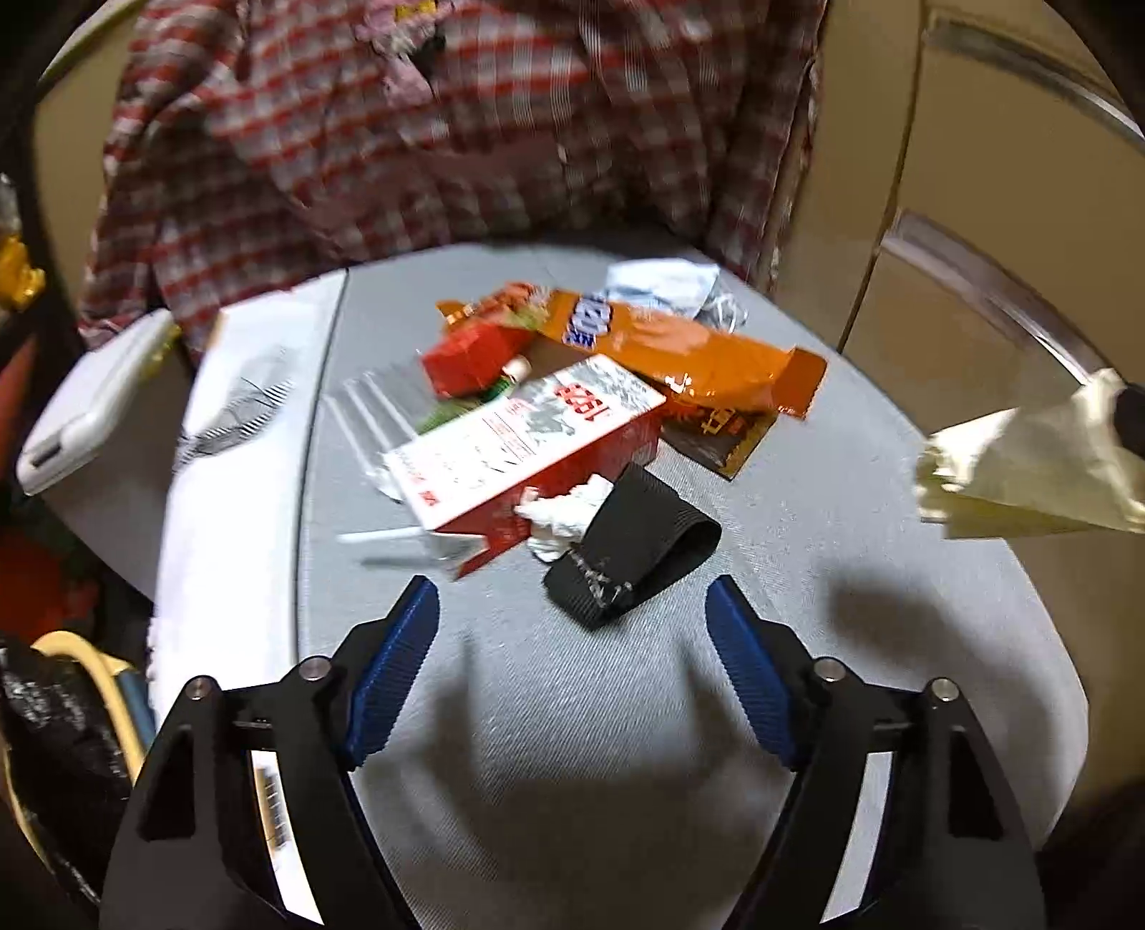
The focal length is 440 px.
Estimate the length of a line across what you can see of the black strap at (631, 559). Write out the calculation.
True size ≈ 5.6 cm
Edges: (583, 624), (678, 497)
Apparent size = sqrt((678 - 583)^2 + (624 - 497)^2) = 159 px
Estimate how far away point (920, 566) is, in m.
0.180
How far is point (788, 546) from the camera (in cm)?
19.0
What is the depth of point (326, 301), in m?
0.347
